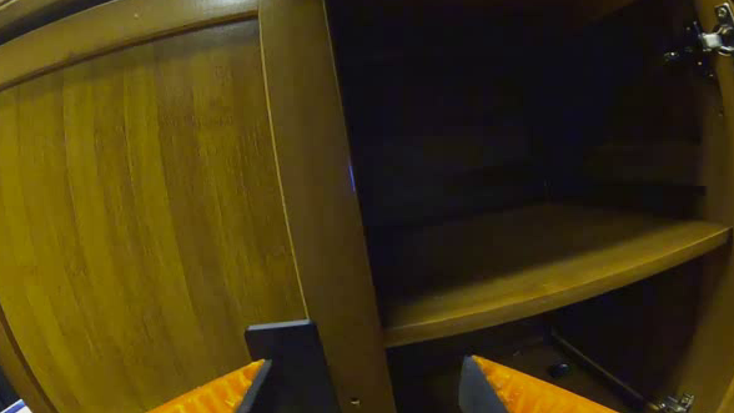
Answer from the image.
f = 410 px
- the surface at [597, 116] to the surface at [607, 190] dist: 8.8cm
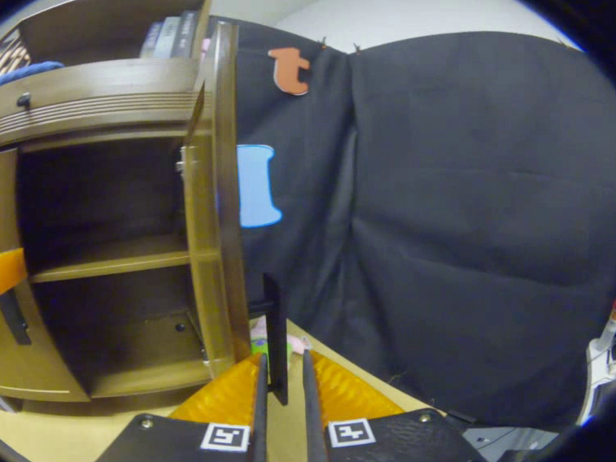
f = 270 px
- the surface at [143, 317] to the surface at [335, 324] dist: 80.5cm
